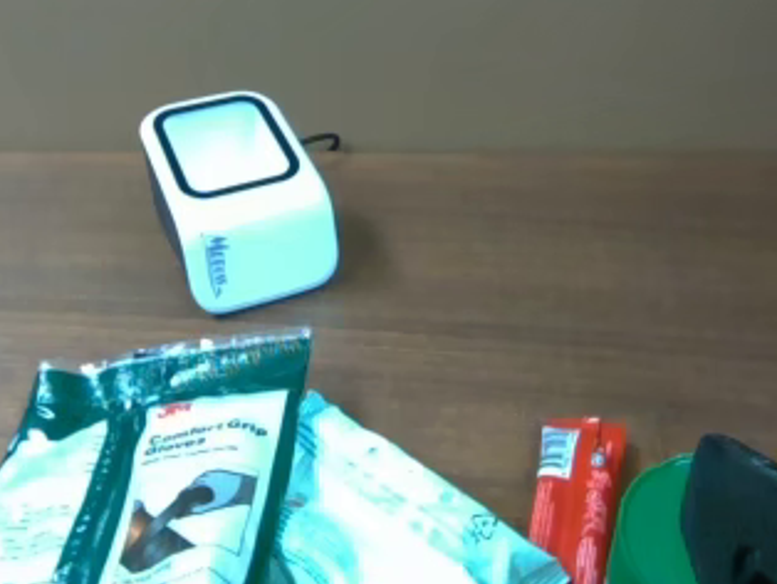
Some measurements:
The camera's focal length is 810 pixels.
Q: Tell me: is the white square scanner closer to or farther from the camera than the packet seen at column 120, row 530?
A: farther
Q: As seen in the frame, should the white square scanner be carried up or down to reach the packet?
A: down
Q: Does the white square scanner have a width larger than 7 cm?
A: yep
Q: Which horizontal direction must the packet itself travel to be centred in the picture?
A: right
